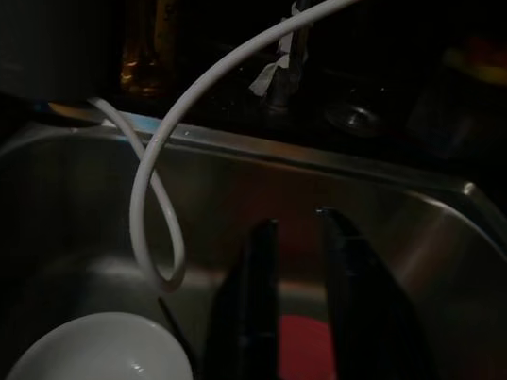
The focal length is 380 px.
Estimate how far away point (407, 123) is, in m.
0.507
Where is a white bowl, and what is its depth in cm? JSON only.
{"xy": [108, 361], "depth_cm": 35.0}
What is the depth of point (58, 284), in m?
0.410
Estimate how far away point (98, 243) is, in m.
0.430
